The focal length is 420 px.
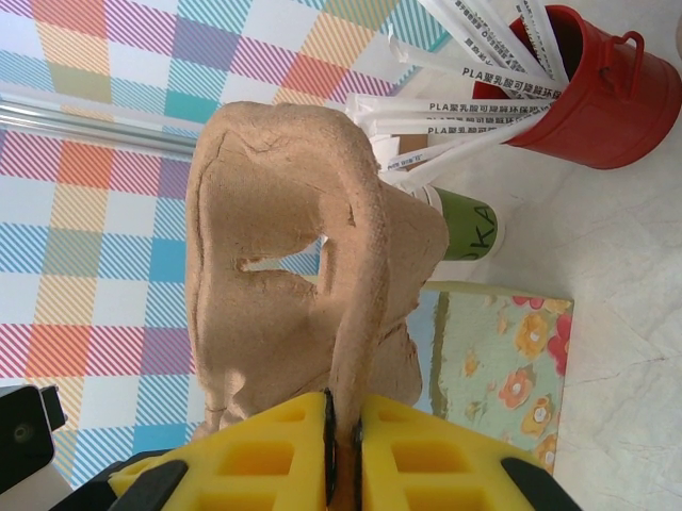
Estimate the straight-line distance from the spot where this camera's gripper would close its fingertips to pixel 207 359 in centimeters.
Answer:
7.4

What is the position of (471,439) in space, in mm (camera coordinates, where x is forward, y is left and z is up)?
(68, -22, -30)

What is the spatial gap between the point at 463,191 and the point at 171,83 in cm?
52.1

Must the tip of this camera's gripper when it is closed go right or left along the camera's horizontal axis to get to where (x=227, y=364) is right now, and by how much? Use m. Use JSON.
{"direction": "left", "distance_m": 0.040}

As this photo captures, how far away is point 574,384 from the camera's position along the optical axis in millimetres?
361

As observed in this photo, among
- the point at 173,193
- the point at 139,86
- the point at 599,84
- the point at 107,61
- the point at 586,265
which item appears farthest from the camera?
the point at 173,193

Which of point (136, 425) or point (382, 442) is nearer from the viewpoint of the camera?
point (382, 442)

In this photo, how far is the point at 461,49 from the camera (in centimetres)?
54.1

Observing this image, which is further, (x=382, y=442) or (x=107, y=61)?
(x=107, y=61)

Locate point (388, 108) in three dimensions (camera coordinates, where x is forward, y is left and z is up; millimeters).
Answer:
(331, -42, 118)

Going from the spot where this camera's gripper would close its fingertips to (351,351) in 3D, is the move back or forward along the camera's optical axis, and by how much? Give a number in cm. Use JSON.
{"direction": "back", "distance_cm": 1.7}

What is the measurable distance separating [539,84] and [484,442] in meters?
0.294

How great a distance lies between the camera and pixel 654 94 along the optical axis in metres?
0.293

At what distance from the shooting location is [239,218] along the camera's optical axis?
0.132 metres

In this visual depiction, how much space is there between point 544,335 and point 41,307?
773 mm

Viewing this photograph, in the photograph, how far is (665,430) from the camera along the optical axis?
0.297 meters

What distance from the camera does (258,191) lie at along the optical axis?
121 millimetres

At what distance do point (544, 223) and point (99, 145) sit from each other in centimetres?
80.8

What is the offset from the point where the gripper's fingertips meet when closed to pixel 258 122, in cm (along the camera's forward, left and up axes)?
(0.9, 2.0, 6.8)

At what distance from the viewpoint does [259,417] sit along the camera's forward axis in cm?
7.7

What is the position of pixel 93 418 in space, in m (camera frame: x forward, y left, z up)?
(0.709, 0.415, -0.277)

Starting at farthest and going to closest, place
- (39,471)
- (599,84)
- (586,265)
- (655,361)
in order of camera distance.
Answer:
1. (586,265)
2. (655,361)
3. (599,84)
4. (39,471)

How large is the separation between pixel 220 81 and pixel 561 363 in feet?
2.124

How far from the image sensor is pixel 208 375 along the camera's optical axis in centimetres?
14.9

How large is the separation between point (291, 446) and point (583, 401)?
37.0 cm

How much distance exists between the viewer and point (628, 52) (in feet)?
0.897
